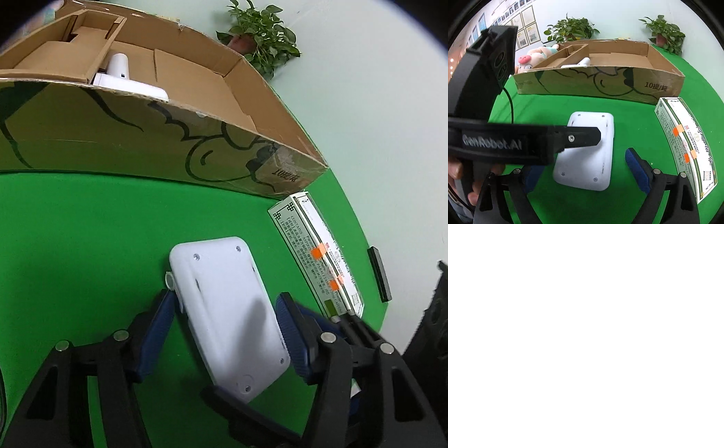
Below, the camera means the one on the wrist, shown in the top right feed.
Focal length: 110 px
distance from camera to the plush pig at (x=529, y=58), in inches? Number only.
8.8
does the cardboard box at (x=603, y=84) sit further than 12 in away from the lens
no
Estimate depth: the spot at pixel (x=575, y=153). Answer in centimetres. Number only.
12.0
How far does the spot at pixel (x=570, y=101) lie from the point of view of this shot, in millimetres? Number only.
224
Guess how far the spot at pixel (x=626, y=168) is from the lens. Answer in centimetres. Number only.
12.3
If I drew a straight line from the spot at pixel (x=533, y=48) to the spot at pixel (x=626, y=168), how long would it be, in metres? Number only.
1.745
